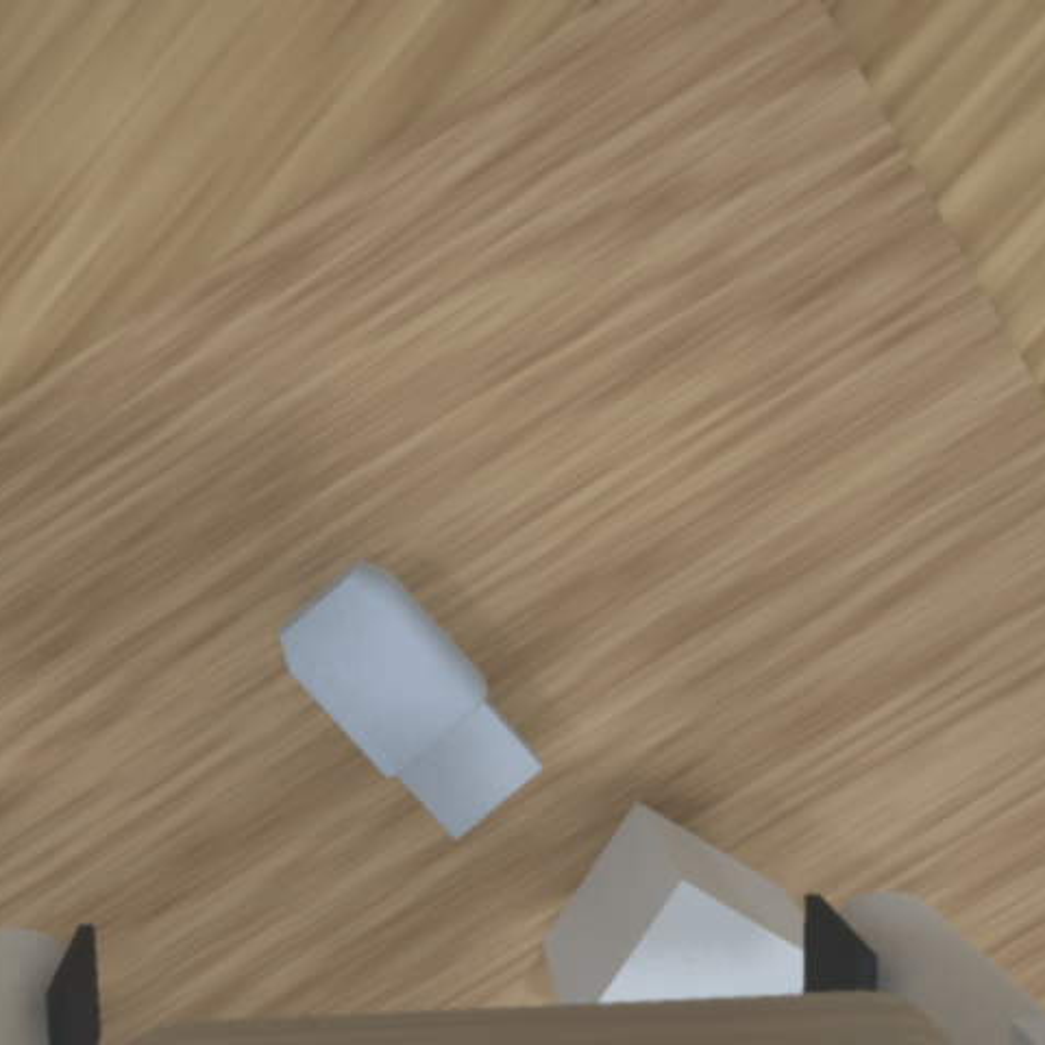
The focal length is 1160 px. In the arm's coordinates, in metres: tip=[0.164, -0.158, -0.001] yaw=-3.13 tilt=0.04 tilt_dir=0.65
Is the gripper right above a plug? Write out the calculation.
Plug: at (406, 695)
Spot straight below the gripper: (423, 712)
Error right in the image ≈ -0.003 m
Error up in the image ≈ 0.003 m
Image right, in the arm's axes = (cos(yaw), sin(yaw)) = (cos(-3.13), sin(-3.13)) = (-1.000, -0.012)
Image up, in the arm's axes = (-sin(yaw), cos(yaw)) = (0.012, -1.000)
Move = error right * image right + error up * image up = -0.003 * (-1.000, -0.012) + 0.003 * (0.012, -1.000) = (0.003, -0.003) m
New position = tip + move = (0.164, -0.158) + (0.003, -0.003) = (0.167, -0.161) m
Distance to move = sqrt(0.003^2 + (-0.003)^2) = 0.004 m
Lined up (within 0.02 m)? 0.004 < 0.02, so yes
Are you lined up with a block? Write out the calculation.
Block: at (673, 924)
Spot straight below the gripper: (423, 712)
Error right in the image ≈ 0.043 m
Error up in the image ≈ -0.033 m
Image right, in the arm's axes = (cos(yaw), sin(yaw)) = (cos(-3.13), sin(-3.13)) = (-1.000, -0.012)
Image up, in the arm's axes = (-sin(yaw), cos(yaw)) = (0.012, -1.000)
Move = error right * image right + error up * image up = 0.043 * (-1.000, -0.012) + (-0.033) * (0.012, -1.000) = (-0.043, 0.032) m
New position = tip + move = (0.164, -0.158) + (-0.043, 0.032) = (0.121, -0.126) m
Distance to move = sqrt((-0.043)^2 + 0.032^2) = 0.054 m
Lined up (within 0.02 m)? 0.054 >= 0.02, so no
